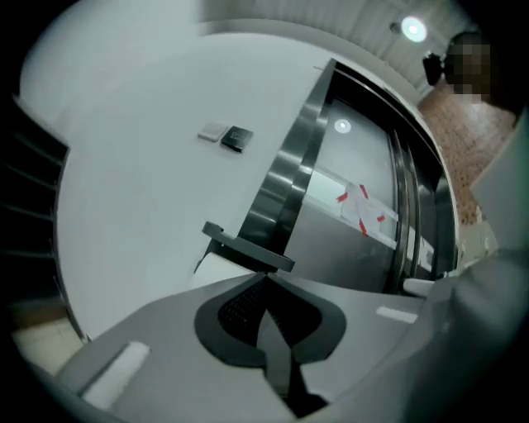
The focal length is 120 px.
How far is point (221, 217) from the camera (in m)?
0.337
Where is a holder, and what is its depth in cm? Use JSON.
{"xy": [248, 252], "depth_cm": 19.4}
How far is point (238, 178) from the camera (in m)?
0.367
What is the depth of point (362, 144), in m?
0.701
